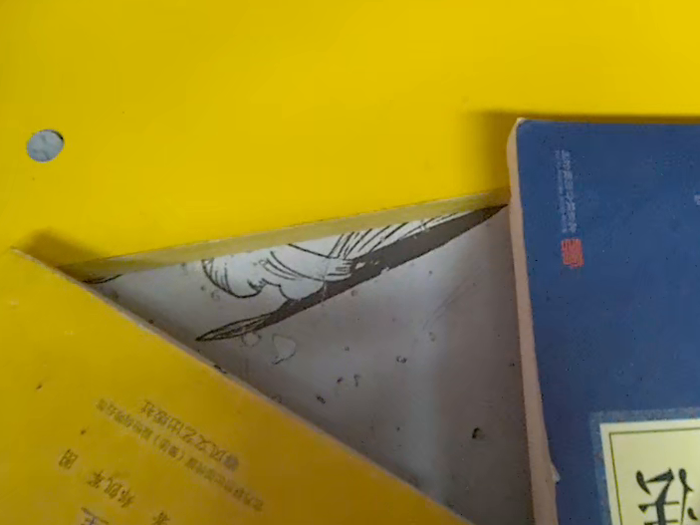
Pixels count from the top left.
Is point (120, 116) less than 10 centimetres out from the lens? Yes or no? no
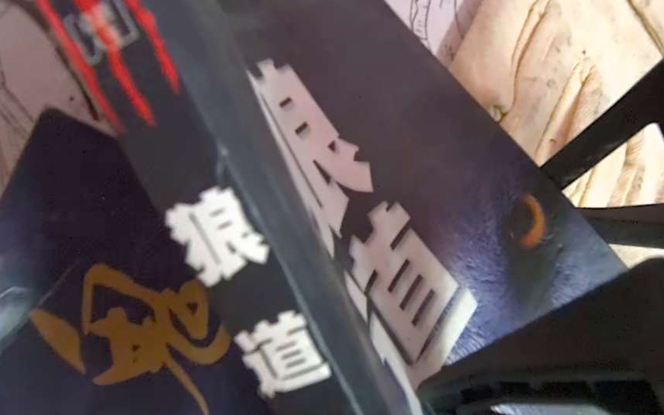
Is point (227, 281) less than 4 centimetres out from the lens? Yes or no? no
